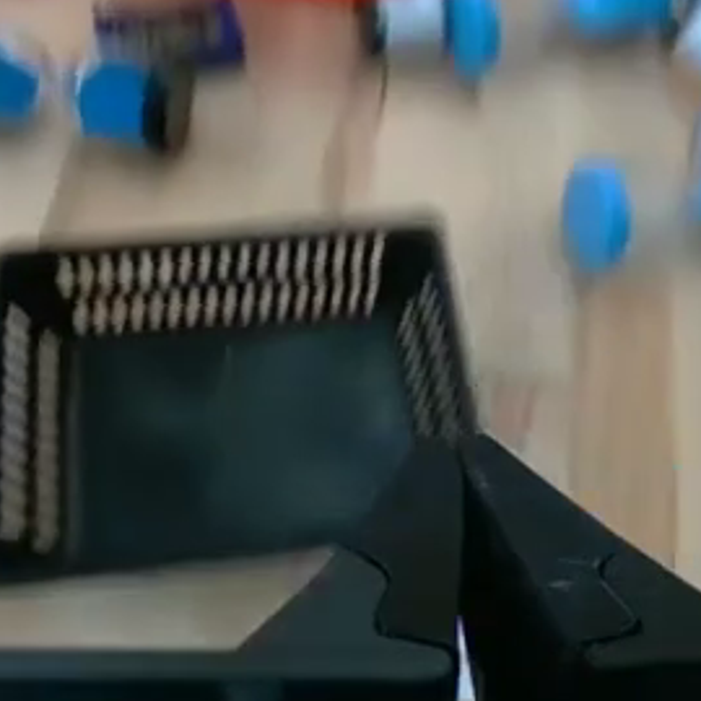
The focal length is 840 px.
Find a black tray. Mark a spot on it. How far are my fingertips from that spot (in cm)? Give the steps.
Where the fingertips would meet: at (457, 469), depth ≈ 11.0 cm
Black tray: at (214, 390), depth ≈ 32.0 cm
Forward = object depth − fingertip depth = 32.0 − 11.0 = 21.0 cm
Right of the fingertips ≈ -7.3 cm
Down from the fingertips ≈ 0.7 cm
Distance = √(forward² + right² + down²) = √(21.0² + (-7.3)² + 0.7²) = 22.2 cm
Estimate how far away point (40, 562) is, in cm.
27.5
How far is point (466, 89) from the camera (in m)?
0.389
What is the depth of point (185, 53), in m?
0.346
